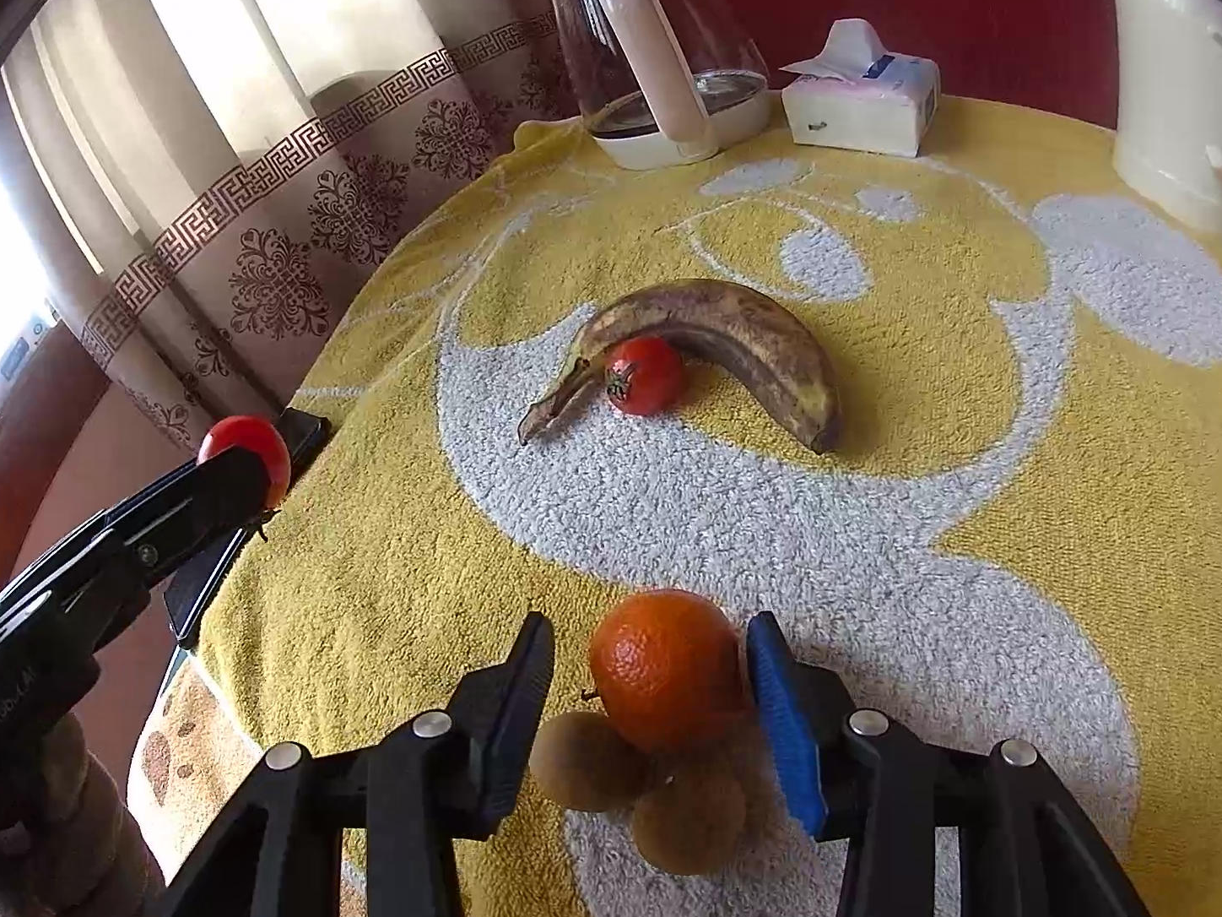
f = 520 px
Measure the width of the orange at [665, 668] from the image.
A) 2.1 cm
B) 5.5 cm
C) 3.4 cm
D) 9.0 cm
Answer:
C
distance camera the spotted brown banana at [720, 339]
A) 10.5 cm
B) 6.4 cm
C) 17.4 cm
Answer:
C
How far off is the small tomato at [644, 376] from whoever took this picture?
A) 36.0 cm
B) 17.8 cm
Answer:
B
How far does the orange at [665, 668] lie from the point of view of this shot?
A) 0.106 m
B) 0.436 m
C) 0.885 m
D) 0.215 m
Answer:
A
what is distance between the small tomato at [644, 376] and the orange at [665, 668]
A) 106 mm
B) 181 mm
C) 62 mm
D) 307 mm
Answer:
A
